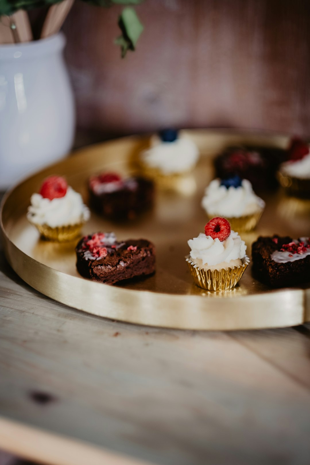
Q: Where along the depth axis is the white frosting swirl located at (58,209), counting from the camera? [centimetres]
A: 58.3 cm
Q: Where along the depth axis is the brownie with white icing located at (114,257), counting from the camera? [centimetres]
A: 53.1 cm
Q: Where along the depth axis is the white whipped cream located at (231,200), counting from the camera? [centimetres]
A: 59.9 cm
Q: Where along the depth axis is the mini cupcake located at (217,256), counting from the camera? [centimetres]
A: 51.6 cm
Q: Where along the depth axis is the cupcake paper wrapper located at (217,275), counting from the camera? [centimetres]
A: 51.3 cm
